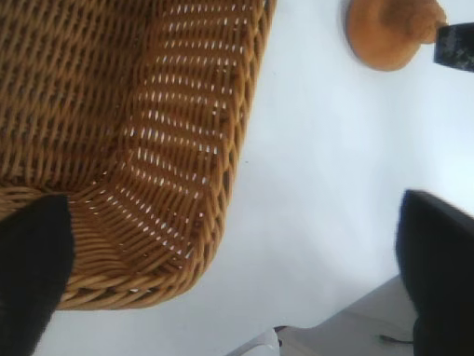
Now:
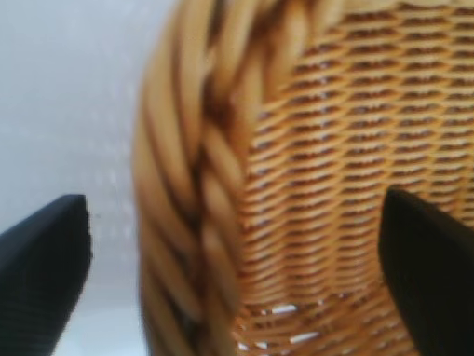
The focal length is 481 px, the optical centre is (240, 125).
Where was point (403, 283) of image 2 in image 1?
on the gripper
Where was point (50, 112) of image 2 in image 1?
out of view
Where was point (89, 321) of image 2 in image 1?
out of view
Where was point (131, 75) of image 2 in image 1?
out of view
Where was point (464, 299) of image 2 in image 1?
on the gripper
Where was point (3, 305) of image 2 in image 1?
on the gripper
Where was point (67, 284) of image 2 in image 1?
on the gripper
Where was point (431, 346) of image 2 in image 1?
on the gripper
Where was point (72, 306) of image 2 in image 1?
on the gripper
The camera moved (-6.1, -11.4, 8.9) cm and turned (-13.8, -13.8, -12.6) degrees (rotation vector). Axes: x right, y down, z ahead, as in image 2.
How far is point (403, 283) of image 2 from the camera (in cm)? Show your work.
In image 1: it moves with the camera, so can't triangulate
Estimated depth ≈ 11.1 cm
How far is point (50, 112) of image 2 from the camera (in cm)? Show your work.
In image 1: out of view, so can't triangulate
Estimated depth ≈ 15.0 cm
